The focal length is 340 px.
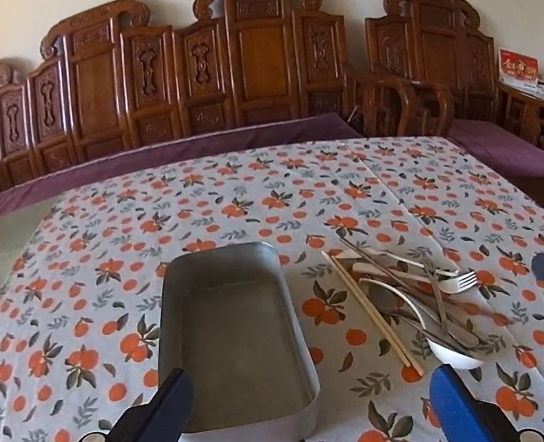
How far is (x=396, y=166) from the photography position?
2.176 feet

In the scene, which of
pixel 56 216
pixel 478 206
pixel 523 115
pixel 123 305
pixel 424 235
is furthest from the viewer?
pixel 523 115

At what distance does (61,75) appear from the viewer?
1204 millimetres

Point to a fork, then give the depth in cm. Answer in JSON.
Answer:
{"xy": [457, 282], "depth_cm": 35.8}

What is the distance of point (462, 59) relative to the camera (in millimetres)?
1348

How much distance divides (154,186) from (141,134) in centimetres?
78.9

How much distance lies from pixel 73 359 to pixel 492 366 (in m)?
0.45

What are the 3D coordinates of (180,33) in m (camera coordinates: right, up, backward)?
(-0.395, 0.793, -1.236)

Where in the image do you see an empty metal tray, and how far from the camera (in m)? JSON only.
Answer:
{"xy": [233, 335], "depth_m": 0.332}

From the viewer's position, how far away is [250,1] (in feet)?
3.98

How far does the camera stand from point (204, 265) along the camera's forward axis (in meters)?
0.38

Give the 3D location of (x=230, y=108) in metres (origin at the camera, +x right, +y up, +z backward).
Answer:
(-0.177, 0.469, -1.353)

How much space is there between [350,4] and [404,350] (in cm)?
150.0

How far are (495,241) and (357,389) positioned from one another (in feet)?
1.08

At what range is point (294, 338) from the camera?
0.32 m

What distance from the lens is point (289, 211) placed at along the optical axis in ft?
1.75

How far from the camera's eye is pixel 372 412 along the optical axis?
24.4 centimetres

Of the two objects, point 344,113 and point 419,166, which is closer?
point 419,166

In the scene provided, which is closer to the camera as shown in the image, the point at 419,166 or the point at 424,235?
the point at 424,235
